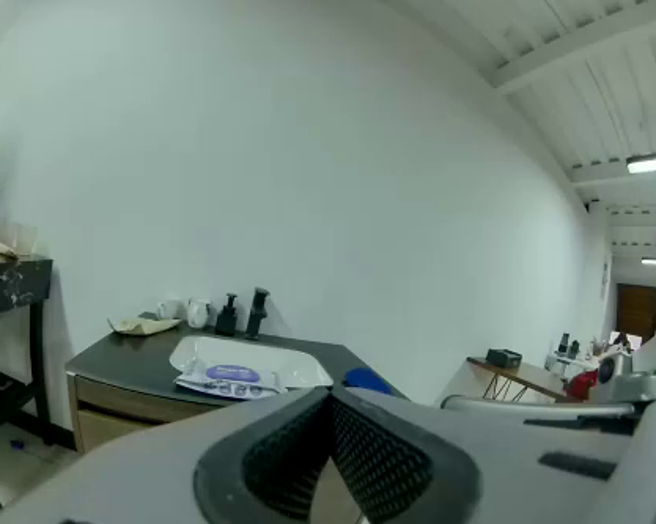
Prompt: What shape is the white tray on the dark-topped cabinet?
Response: It is roughly rectangular with rounded corners.

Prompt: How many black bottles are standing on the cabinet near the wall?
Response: Two bottles

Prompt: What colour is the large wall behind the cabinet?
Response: The wall is white.

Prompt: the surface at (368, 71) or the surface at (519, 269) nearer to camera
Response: The surface at (368, 71).

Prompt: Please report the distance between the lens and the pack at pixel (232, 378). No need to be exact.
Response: 43 centimetres.

